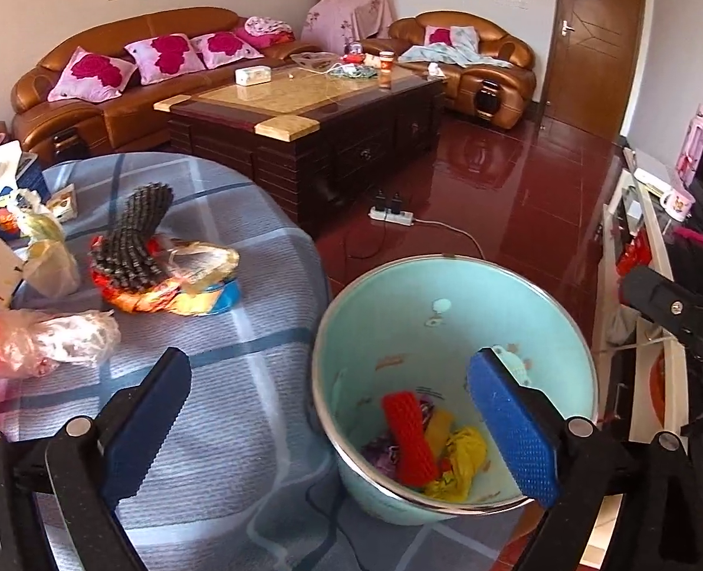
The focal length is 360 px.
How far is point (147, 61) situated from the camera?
67.84 inches

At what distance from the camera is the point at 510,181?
5.833 feet

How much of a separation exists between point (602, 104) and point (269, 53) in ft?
10.119

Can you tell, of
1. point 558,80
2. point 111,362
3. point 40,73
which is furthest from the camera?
point 558,80

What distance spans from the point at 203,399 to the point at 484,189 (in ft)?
5.686

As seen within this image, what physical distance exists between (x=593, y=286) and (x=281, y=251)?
4.461 feet

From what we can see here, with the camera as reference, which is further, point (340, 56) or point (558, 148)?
point (558, 148)

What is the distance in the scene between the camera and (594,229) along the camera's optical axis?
4.943 feet

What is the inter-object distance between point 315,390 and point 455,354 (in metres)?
0.217

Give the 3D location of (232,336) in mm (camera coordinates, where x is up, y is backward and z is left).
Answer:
(-34, -224, 76)

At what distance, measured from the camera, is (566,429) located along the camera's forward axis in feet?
0.231

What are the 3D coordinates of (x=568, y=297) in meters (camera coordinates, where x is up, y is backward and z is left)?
(-0.058, -1.153, -0.788)

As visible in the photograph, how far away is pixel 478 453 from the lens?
357 mm

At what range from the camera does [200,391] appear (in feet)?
0.634

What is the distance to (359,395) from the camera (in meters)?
0.391

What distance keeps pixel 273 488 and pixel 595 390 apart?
227mm

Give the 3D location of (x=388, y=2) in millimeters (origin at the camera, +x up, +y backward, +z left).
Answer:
(2979, -3005, -450)

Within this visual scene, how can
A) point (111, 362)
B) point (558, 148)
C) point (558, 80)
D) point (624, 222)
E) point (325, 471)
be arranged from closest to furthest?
point (111, 362) → point (325, 471) → point (624, 222) → point (558, 148) → point (558, 80)

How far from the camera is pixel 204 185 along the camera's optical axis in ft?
1.187

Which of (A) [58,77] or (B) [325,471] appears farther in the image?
(A) [58,77]

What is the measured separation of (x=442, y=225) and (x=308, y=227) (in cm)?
54.1

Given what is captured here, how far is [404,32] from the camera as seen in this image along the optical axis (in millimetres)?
2780

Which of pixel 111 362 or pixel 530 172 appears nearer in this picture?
pixel 111 362
